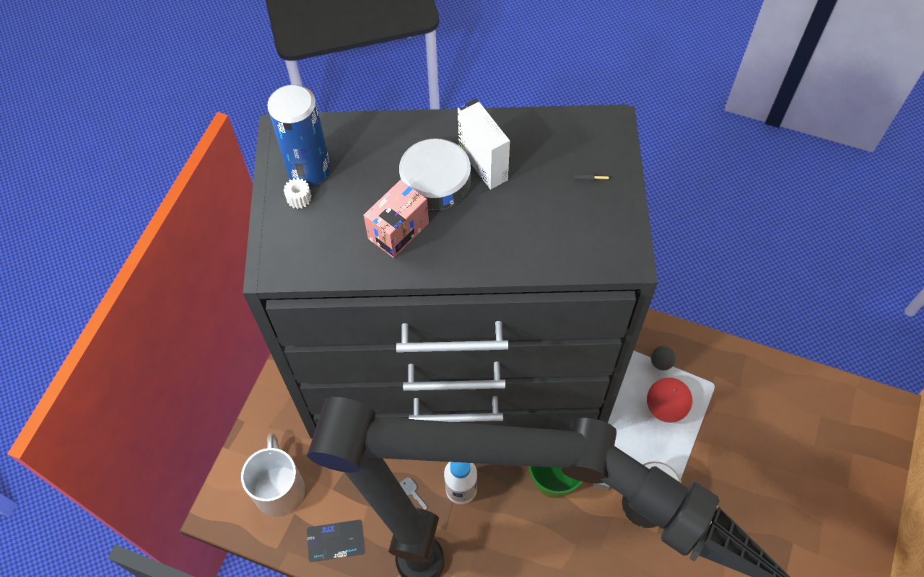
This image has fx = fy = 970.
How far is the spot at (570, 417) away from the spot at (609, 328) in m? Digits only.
0.32
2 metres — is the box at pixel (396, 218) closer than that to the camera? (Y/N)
Y.
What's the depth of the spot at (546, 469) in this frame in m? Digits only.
1.54
